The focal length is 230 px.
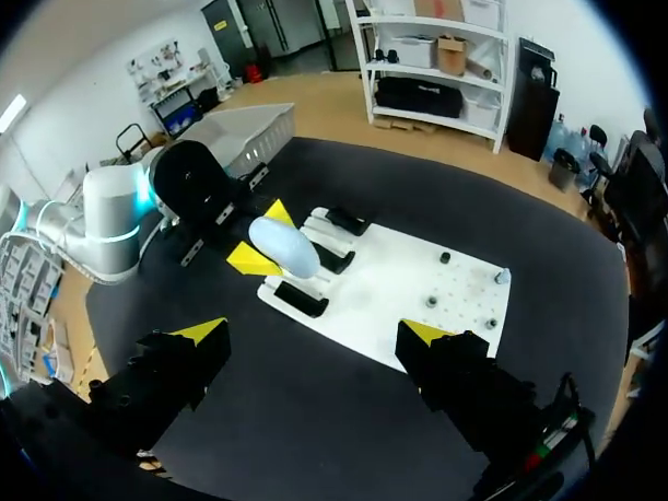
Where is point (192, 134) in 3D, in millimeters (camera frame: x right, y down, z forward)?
(-400, -332, 511)

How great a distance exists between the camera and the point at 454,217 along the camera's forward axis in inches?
11.90

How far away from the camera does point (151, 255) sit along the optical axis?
371mm

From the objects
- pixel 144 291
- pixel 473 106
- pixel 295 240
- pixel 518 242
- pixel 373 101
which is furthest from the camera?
pixel 373 101

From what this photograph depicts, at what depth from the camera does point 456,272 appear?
0.254m

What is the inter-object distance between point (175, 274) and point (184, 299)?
6.2cm

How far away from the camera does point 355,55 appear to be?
2451mm

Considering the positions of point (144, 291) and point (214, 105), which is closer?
point (144, 291)

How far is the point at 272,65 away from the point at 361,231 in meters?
4.362

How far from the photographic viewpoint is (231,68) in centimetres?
311.9

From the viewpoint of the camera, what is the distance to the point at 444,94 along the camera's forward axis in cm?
133.9

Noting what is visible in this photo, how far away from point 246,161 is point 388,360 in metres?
0.398

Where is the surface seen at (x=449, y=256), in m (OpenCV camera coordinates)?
(0.140, 0.008, 0.255)

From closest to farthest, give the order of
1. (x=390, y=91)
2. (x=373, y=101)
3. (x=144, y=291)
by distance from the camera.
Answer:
(x=144, y=291), (x=390, y=91), (x=373, y=101)

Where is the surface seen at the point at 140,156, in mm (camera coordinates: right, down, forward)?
(-2900, -1393, 2360)

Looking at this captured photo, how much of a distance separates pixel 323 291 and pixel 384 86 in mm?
1915

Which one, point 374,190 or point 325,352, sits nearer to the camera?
point 325,352

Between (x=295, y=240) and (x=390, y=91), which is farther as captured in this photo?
(x=390, y=91)

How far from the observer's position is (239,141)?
543 millimetres

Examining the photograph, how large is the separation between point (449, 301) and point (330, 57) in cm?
378.9

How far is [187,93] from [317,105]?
7.934ft

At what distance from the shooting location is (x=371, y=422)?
18.9 cm

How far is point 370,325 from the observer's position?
24.3 centimetres
